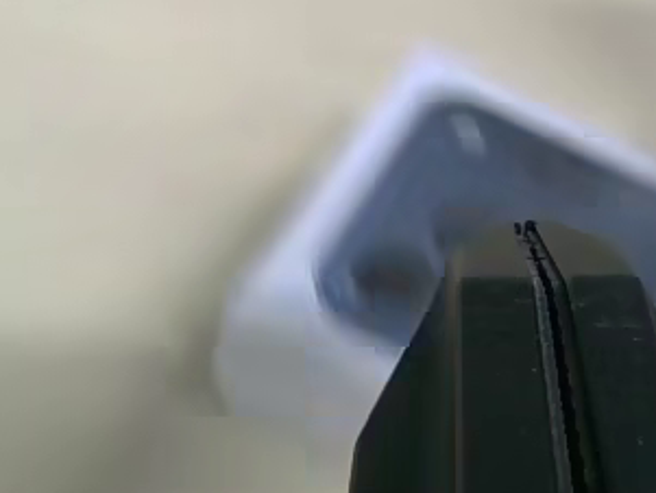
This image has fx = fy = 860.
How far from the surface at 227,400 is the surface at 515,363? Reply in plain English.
The surface at 227,400 lies at a distance from the surface at 515,363 of about 0.112m.
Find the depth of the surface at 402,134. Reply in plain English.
Relative to the camera, the surface at 402,134 sits at a depth of 0.181m.
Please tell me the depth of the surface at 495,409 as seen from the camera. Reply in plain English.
The surface at 495,409 lies at roughly 0.063m from the camera.
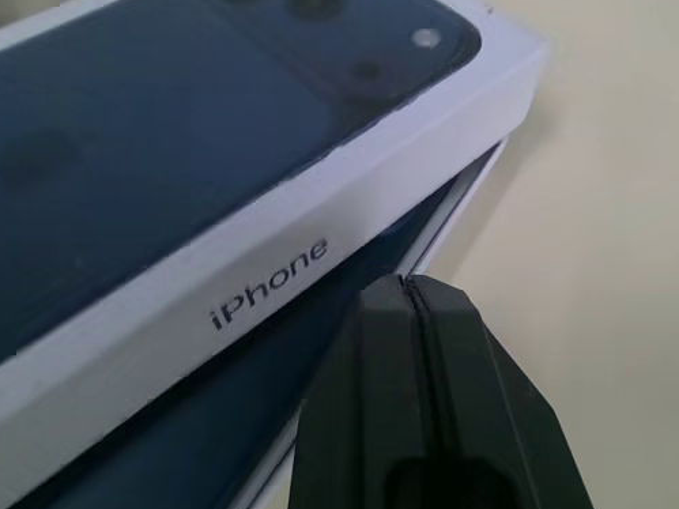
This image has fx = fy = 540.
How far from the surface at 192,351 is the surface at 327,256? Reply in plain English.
The surface at 192,351 lies at a distance from the surface at 327,256 of about 0.030m.
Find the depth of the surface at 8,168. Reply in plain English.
Relative to the camera, the surface at 8,168 sits at a depth of 0.103m.
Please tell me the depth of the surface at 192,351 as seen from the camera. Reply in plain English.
The surface at 192,351 lies at roughly 0.096m from the camera.
